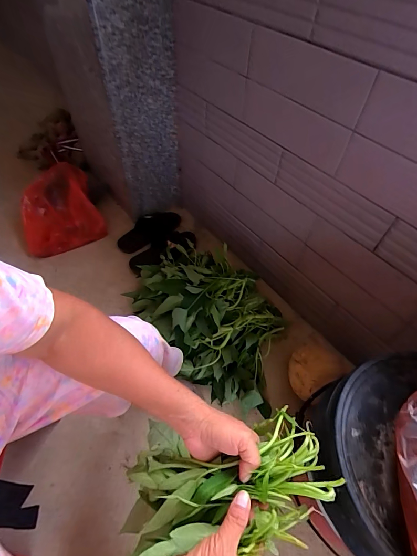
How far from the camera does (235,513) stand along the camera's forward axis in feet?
1.040

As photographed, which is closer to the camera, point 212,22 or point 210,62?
point 212,22

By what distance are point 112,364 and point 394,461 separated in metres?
0.407

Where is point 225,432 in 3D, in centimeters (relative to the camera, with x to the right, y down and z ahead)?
(1.9, 17.9, 34.6)

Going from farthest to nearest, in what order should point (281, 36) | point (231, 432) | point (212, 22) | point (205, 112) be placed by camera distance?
1. point (205, 112)
2. point (212, 22)
3. point (281, 36)
4. point (231, 432)

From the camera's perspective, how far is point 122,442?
0.741 metres

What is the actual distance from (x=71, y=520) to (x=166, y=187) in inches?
40.34

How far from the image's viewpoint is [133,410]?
78.1 cm

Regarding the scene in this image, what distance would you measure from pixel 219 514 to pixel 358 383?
0.280 m

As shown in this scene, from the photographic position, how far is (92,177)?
1326 mm

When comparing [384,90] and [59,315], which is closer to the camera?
[59,315]

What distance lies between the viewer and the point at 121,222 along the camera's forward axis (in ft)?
3.962

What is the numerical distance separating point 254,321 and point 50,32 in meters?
1.083

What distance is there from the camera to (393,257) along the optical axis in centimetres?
62.2

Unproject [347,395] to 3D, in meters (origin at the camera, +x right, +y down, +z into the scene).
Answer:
(0.213, 0.180, 0.458)

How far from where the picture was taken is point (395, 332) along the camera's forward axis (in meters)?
0.692

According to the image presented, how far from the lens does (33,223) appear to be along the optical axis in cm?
106.5

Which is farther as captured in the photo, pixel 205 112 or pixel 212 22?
pixel 205 112

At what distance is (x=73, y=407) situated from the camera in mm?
425

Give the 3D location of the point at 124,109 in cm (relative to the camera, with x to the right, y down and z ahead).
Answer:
(-24.3, -48.5, 86.2)

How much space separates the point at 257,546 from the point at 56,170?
3.752 feet

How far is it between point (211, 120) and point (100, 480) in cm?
99.6

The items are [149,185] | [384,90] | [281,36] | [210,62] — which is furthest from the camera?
[149,185]
